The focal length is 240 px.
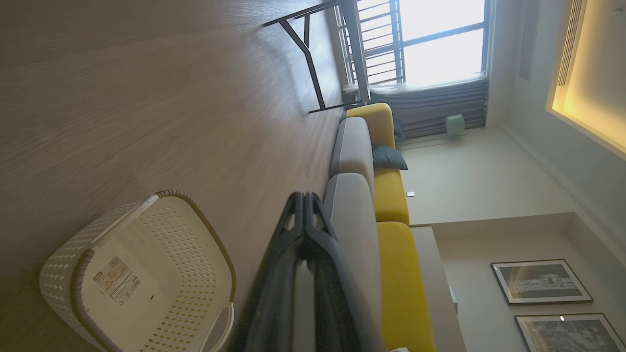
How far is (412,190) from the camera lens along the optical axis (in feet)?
9.114

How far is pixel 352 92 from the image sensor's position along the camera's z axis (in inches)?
136.64

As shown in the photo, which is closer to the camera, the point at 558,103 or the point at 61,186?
the point at 61,186

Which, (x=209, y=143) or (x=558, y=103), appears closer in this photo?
(x=209, y=143)

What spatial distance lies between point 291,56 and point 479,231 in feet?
7.639

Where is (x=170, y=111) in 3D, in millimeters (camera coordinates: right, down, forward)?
(-365, -147, 617)

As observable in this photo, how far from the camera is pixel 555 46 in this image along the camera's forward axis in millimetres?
2205

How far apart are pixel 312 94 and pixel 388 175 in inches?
50.19

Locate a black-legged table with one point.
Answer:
(313, 64)

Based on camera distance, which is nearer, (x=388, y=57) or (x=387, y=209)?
(x=387, y=209)

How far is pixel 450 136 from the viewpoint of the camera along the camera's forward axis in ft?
11.318

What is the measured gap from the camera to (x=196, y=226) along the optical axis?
0.476 metres

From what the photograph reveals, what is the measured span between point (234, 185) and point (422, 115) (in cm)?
334.8

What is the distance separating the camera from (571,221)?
6.564ft

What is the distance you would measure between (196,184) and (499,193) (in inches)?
111.24

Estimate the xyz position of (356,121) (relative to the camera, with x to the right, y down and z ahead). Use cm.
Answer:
(51.6, -52.6, 269.1)

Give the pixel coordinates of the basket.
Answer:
(171, 230)

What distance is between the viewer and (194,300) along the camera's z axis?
20.23 inches

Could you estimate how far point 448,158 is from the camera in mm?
3063
